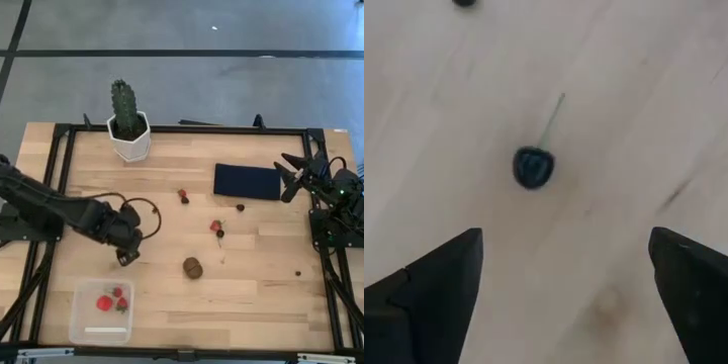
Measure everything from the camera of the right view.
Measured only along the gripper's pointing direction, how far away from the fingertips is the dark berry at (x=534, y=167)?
94 millimetres
